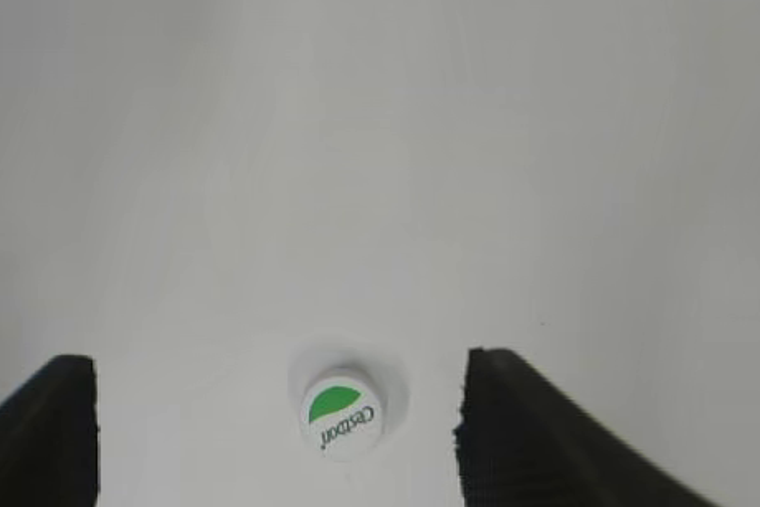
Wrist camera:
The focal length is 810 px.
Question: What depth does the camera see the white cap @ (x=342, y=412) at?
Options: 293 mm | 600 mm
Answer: 293 mm

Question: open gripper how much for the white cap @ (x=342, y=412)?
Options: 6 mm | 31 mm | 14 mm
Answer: 31 mm

